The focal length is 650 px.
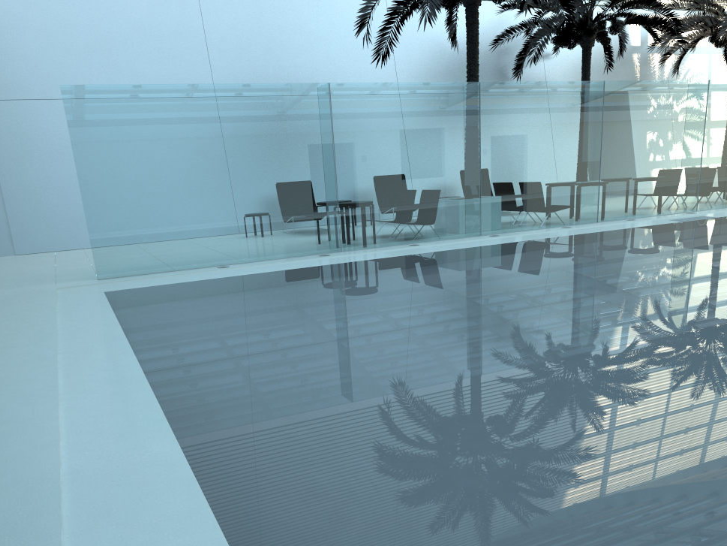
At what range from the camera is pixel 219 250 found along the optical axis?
34.8 feet

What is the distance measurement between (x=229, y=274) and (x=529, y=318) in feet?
17.5

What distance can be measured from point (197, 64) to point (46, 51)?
326 centimetres

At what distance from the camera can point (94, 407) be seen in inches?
162

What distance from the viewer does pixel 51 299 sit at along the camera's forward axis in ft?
27.6

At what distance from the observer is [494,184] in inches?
496

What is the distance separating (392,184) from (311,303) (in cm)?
494

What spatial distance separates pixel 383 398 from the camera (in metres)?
3.99

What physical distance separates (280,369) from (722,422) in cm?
288

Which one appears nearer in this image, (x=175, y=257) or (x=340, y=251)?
(x=175, y=257)

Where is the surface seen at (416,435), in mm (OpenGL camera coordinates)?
(277, -850, -3360)

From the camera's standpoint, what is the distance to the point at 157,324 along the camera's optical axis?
6.63 m

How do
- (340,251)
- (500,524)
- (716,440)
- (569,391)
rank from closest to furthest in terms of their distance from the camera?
1. (500,524)
2. (716,440)
3. (569,391)
4. (340,251)

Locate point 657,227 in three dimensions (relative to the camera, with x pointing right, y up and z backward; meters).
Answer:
(5.56, 0.84, -12.65)

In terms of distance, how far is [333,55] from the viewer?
18.3 metres

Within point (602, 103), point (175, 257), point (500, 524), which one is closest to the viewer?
point (500, 524)

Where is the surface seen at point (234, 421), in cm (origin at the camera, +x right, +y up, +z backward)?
(-76, -86, -374)

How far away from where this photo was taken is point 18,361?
5.32m

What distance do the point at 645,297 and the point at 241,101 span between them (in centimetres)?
678

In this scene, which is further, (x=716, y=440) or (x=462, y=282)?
(x=462, y=282)

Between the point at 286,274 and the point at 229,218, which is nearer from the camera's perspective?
the point at 286,274

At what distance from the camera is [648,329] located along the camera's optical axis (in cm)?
524

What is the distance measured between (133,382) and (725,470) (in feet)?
12.3
